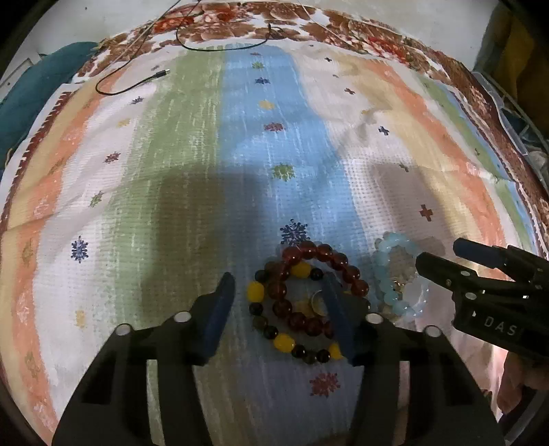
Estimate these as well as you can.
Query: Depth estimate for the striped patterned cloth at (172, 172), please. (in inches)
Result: 6.7 in
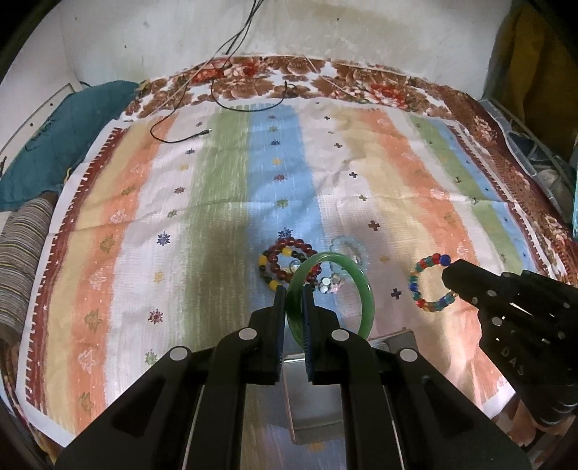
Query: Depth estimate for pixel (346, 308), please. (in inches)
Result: 10.7 in
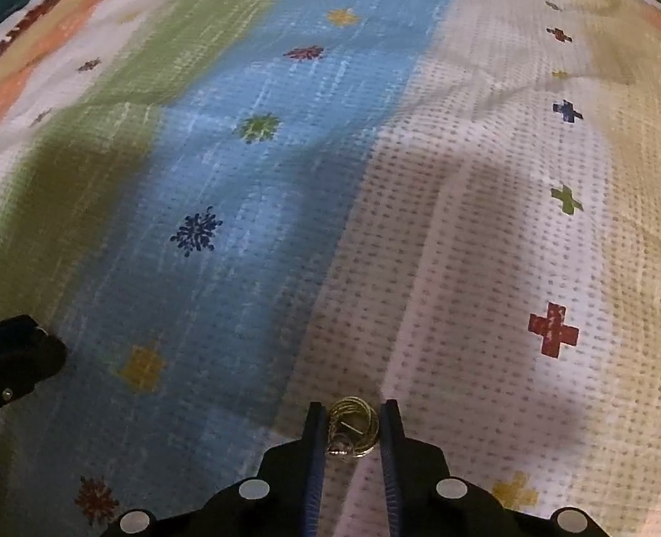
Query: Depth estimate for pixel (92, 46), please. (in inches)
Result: 9.7 in
